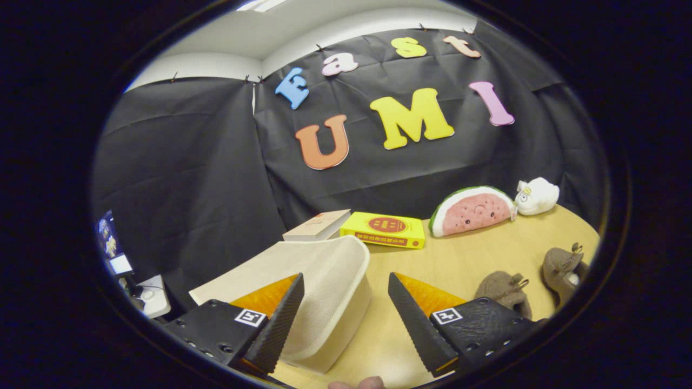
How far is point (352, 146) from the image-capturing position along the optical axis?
86.7 cm

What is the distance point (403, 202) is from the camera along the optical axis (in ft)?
2.709

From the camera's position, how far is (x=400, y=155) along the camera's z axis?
787 mm

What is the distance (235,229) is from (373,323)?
0.926 meters

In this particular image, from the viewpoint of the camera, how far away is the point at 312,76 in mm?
842

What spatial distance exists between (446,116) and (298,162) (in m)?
0.870

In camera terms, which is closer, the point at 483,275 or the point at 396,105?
the point at 483,275

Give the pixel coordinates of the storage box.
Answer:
(324, 281)

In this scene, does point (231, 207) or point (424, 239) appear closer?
point (424, 239)

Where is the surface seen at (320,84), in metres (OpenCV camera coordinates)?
(-0.191, -0.804, 0.840)

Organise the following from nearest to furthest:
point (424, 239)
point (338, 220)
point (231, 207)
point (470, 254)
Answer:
point (470, 254) → point (424, 239) → point (338, 220) → point (231, 207)

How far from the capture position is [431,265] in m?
0.369

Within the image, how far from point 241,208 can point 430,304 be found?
106.1 centimetres

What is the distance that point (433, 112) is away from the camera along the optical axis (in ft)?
2.214

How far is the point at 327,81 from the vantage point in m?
0.819

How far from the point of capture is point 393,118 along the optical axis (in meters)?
0.756

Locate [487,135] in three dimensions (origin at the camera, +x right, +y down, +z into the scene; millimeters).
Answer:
(659, -342, 592)

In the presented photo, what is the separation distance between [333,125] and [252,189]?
656 millimetres
